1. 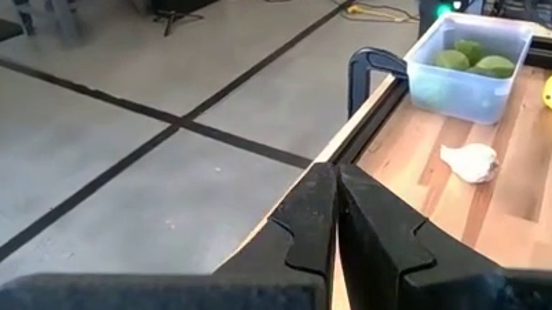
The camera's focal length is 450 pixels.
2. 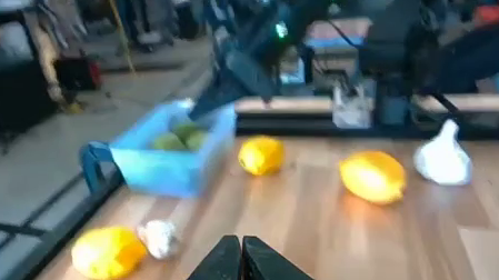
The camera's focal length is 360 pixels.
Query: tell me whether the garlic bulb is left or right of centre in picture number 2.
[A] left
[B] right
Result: B
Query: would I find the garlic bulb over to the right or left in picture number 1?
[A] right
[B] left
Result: A
